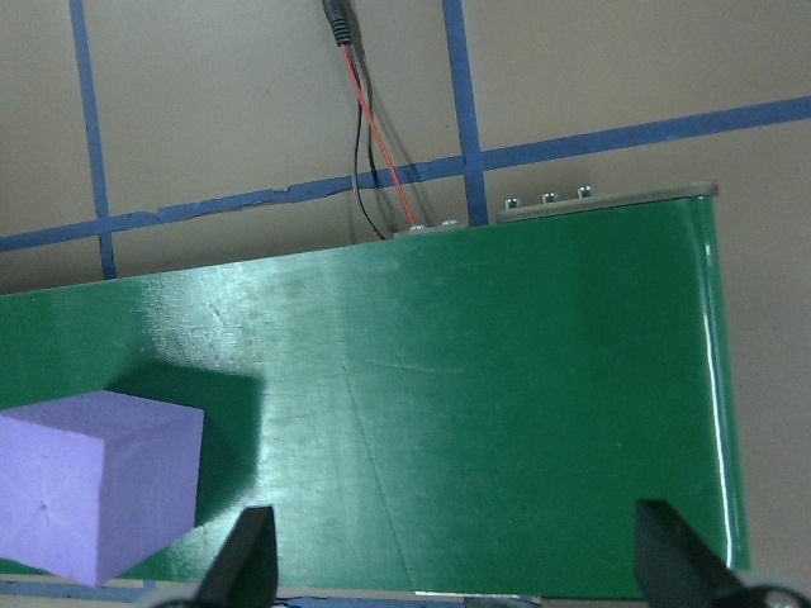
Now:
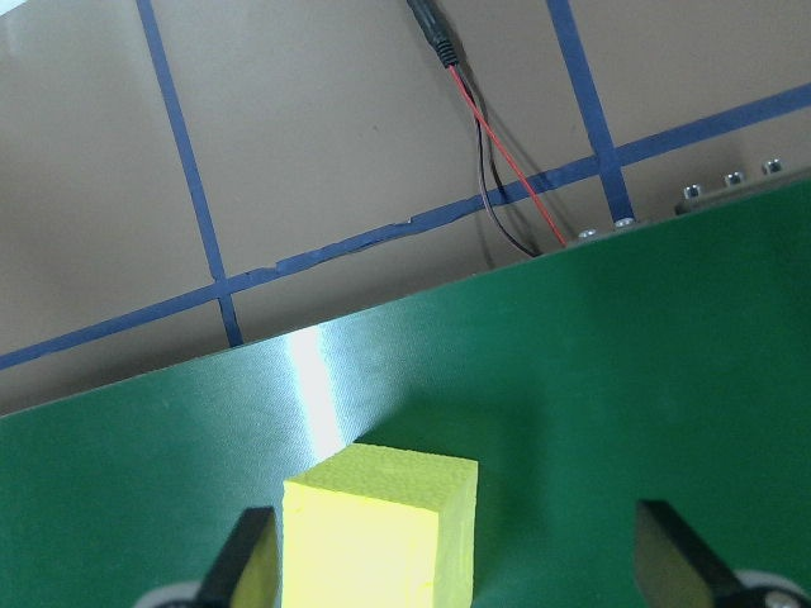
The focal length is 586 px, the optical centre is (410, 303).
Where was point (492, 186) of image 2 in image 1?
[365, 169]
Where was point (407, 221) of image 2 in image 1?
[284, 188]
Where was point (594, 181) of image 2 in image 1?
[458, 180]
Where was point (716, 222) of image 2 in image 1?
[521, 235]
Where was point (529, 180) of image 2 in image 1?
[398, 169]
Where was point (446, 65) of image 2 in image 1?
[339, 43]
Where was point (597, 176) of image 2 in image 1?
[461, 176]
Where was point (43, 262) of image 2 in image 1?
out of view
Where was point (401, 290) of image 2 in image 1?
[269, 255]
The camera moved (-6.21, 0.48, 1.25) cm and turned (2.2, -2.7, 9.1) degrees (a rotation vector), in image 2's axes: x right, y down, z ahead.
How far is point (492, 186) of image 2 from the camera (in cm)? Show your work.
Same point in image 1: (365, 169)
Lens distortion: small
Without the rotation = (365, 169) rotated by (-2.2, 2.7, -9.1) degrees = (374, 199)
Disparity in x = 374 - 492 = -118 px
Pixels from centre = 374 - 410 = -36 px
Depth = (focal length · move right - pixels from centre · move ahead) / disparity = (586 · (-6.21) - (-36) · 1.25) / (-118) = (-3639.06 - (-45)) / (-118) = -3594.06 / (-118) = 30.5 cm
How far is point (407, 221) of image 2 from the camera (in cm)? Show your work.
Same point in image 1: (284, 188)
Lens distortion: small
Without the rotation = (284, 188) rotated by (-2.2, 2.7, -9.1) degrees = (299, 231)
Disparity in x = 299 - 407 = -108 px
Pixels from centre = 299 - 410 = -111 px
Depth = (focal length · move right - pixels from centre · move ahead) / disparity = (586 · (-6.21) - (-111) · 1.25) / (-108) = (-3639.06 - (-138.75)) / (-108) = -3500.31 / (-108) = 32.4 cm
